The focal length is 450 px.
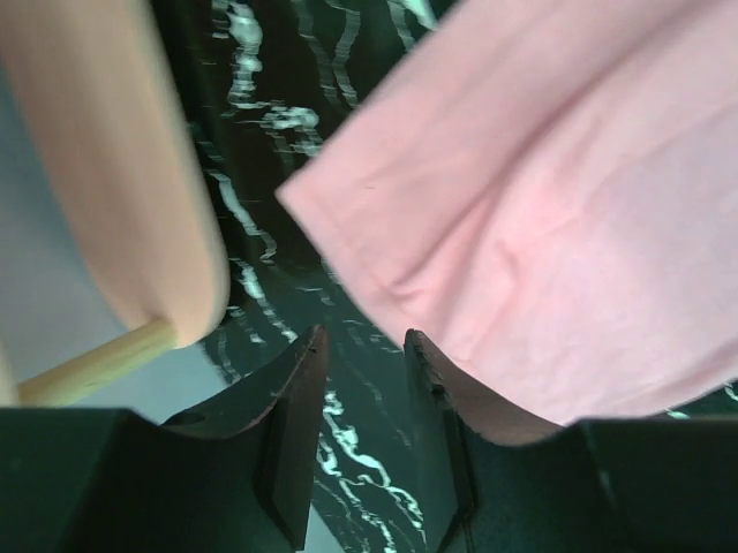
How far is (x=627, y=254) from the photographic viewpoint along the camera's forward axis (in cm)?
24.3

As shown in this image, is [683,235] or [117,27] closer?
[683,235]

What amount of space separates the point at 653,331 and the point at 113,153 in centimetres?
40.5

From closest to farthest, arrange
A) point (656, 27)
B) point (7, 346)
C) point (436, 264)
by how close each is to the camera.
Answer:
point (656, 27), point (436, 264), point (7, 346)

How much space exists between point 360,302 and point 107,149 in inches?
9.53

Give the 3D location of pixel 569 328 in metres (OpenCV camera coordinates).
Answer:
(0.120, 0.029, 0.272)

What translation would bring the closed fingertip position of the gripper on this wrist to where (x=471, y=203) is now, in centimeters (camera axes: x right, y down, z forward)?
(6.3, -6.6, 12.3)

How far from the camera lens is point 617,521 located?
1.19 inches

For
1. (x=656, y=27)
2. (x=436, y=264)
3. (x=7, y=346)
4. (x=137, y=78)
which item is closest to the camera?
(x=656, y=27)

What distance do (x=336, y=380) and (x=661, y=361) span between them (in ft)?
0.76

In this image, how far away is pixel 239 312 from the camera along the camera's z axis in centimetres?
40.1

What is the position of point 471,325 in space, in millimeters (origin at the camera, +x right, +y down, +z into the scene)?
(66, 30, 297)

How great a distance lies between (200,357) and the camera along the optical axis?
0.45 meters

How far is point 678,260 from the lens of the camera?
23.3 centimetres

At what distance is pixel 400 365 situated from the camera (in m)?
0.34

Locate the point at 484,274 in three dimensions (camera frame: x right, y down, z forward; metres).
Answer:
(0.072, -0.004, 0.283)

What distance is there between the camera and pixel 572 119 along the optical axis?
23.2 cm

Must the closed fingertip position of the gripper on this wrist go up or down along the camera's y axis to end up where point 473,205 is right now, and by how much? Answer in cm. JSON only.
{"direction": "up", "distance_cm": 6.5}

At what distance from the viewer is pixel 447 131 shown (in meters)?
0.26

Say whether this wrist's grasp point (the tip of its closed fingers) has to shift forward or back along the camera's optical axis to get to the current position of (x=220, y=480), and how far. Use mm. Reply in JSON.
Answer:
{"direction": "back", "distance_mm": 99}

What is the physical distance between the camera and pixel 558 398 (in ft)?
0.95

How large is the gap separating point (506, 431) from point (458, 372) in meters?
0.04

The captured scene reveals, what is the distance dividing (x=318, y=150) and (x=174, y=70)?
138 millimetres

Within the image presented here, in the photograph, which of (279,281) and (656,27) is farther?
(279,281)

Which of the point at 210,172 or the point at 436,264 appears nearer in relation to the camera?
the point at 436,264

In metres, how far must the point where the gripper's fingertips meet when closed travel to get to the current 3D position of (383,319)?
0.17

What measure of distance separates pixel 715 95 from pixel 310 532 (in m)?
0.49
